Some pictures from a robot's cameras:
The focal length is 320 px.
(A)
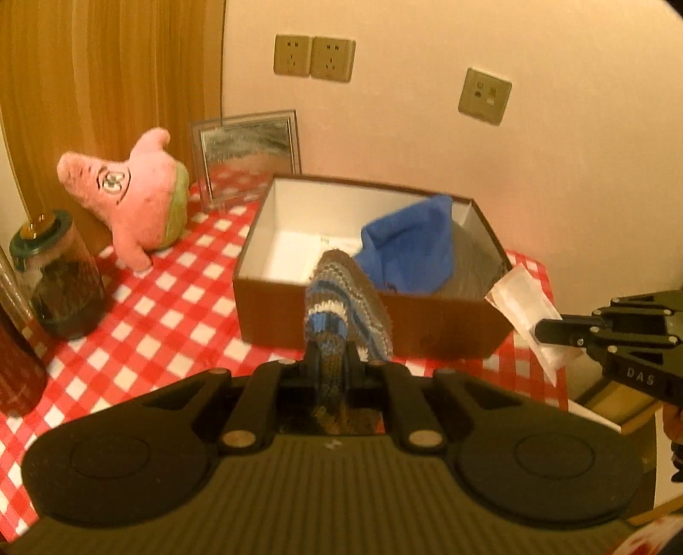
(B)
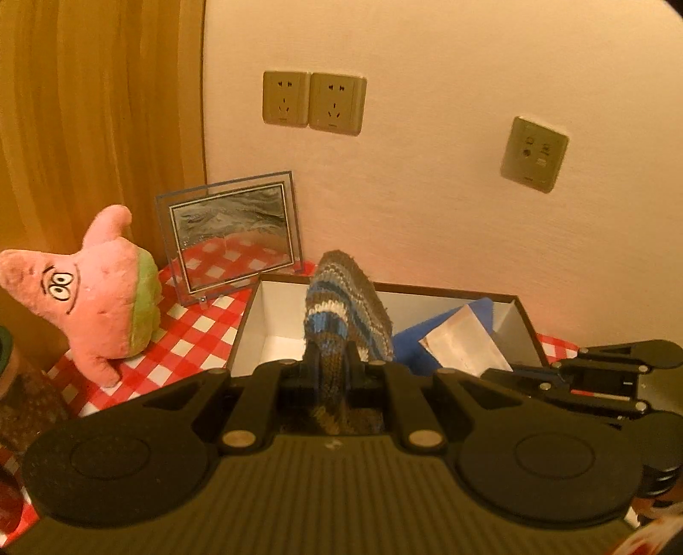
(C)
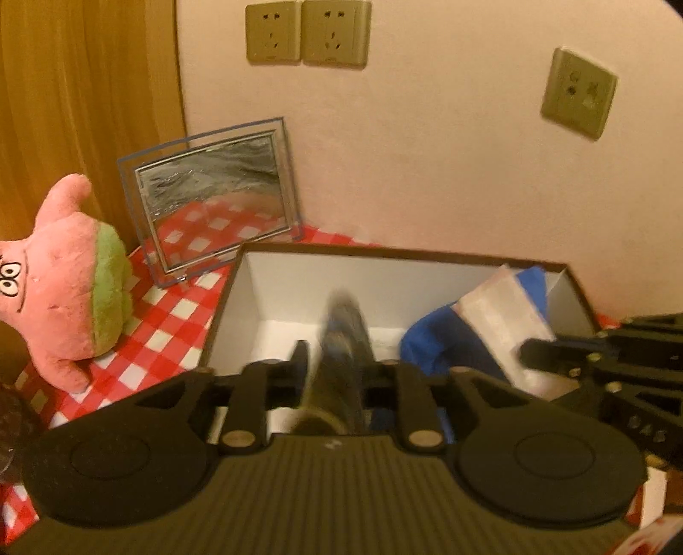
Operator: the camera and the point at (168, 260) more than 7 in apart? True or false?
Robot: true
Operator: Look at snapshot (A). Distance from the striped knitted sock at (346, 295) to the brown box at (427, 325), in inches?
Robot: 9.2
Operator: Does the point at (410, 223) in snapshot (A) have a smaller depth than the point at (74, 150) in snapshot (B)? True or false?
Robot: false
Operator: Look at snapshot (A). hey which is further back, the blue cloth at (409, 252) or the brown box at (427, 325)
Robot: blue cloth
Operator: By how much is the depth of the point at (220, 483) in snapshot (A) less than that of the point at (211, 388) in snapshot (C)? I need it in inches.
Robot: 1.5
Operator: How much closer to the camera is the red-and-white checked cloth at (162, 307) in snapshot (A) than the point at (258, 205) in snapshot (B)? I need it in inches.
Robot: 2.8
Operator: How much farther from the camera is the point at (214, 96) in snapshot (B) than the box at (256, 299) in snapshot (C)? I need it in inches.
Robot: 6.2
